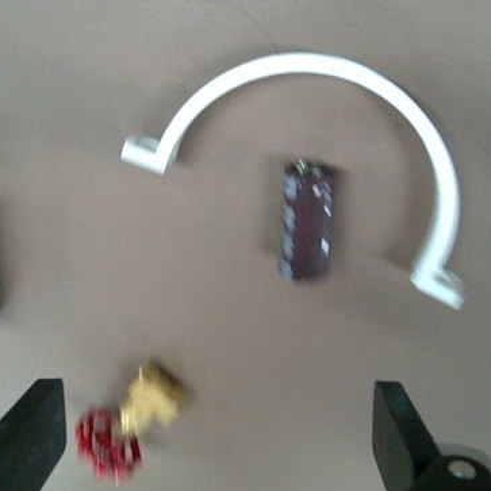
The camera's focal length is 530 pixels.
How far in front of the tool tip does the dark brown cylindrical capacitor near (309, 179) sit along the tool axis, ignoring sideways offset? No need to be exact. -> 4in.
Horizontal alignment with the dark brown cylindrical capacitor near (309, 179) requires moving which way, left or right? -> Right.
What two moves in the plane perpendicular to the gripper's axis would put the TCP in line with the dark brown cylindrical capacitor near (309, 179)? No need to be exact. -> Right 2in, then up 3in.
